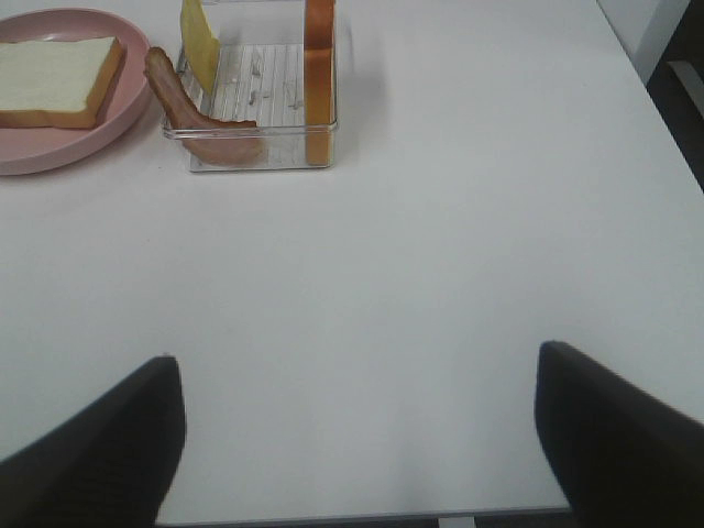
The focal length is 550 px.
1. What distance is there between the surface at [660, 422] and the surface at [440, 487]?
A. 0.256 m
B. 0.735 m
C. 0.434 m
A. 0.256 m
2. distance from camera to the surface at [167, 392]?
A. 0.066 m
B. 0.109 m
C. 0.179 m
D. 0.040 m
B. 0.109 m
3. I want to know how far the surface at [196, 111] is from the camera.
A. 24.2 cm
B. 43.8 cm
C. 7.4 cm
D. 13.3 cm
B. 43.8 cm
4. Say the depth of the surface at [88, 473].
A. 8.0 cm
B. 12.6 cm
A. 8.0 cm
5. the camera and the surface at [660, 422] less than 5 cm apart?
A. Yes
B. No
B. No
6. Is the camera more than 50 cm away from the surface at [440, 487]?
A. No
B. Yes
A. No
